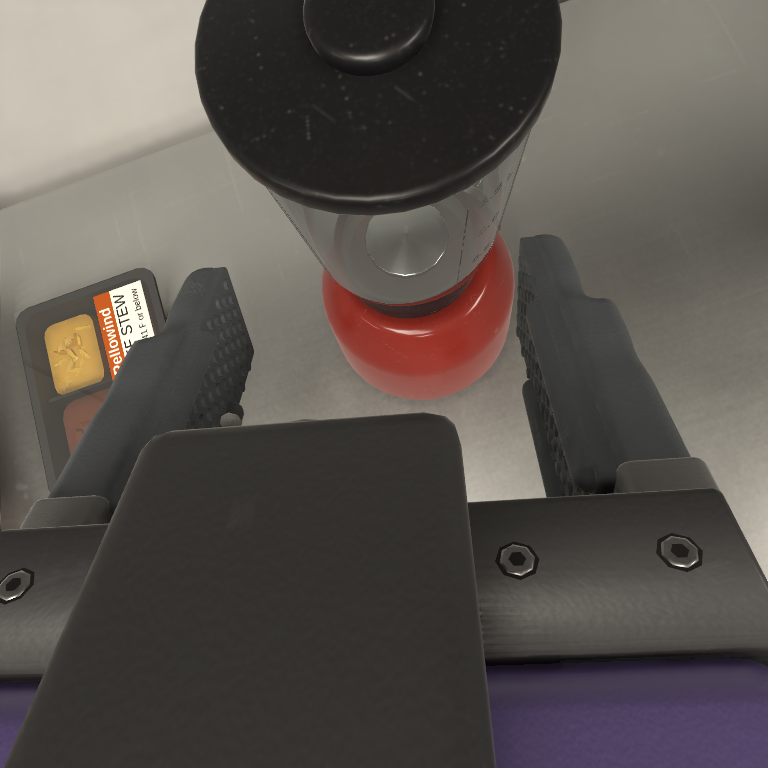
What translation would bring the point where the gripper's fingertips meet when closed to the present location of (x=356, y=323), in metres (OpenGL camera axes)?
(-0.019, 0.023, -0.294)

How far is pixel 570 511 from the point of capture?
0.236 feet

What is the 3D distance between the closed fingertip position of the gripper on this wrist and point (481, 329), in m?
0.309

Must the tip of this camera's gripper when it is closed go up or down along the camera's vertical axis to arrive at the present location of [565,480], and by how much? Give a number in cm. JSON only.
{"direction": "down", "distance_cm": 4.0}

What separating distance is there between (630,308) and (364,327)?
0.282 meters

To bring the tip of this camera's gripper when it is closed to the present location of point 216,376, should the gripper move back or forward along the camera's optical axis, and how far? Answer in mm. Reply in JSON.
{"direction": "back", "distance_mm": 21}

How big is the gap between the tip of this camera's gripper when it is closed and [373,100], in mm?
111

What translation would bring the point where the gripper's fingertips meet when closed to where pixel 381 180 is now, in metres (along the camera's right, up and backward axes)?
(0.001, 0.053, -0.066)

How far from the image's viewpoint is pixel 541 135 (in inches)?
24.23

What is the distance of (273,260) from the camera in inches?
24.42

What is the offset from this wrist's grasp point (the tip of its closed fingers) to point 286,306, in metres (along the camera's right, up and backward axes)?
(-0.098, 0.057, -0.453)

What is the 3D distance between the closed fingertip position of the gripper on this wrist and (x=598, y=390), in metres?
0.072

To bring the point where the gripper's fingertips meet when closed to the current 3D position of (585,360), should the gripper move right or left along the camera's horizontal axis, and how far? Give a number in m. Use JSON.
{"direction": "right", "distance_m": 0.038}

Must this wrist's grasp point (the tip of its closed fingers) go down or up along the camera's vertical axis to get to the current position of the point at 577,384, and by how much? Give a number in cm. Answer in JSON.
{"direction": "down", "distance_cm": 2.3}

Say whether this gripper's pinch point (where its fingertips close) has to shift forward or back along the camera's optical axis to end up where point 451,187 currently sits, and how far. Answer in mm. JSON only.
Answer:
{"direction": "forward", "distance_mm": 67}

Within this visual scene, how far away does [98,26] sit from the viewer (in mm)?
555

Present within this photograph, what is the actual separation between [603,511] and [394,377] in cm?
42.2

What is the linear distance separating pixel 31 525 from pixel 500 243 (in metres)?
0.420

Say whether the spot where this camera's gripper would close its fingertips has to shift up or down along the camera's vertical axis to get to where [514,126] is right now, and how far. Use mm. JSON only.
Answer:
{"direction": "up", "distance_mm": 73}

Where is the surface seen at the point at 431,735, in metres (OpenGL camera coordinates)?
(0.003, -0.021, -0.036)
